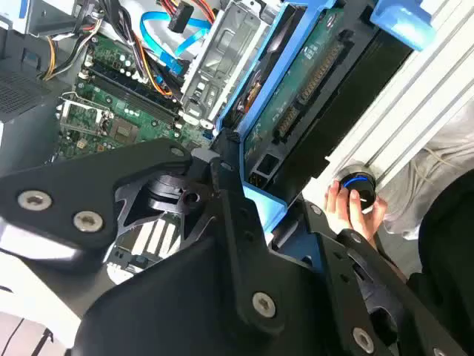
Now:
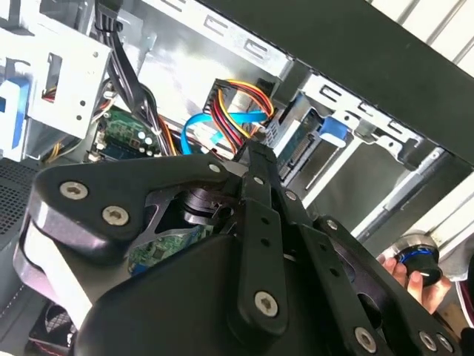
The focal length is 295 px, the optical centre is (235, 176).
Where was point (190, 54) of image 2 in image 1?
out of view
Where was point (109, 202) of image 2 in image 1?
on the gripper
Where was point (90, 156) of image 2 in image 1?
[80, 73]
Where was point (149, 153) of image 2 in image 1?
[128, 73]
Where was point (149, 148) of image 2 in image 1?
[128, 70]
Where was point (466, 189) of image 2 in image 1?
[395, 122]
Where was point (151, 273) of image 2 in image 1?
on the gripper
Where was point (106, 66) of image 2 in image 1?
out of view
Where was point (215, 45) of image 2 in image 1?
out of view
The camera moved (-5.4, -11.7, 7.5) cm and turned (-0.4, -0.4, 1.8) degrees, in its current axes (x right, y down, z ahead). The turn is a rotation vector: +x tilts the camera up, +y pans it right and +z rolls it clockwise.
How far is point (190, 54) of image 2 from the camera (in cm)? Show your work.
In image 1: out of view, so can't triangulate
Depth by eye ~ 30.8 cm
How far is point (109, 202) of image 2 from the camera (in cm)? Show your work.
In image 1: it moves with the camera, so can't triangulate
Depth by eye ~ 7.3 cm
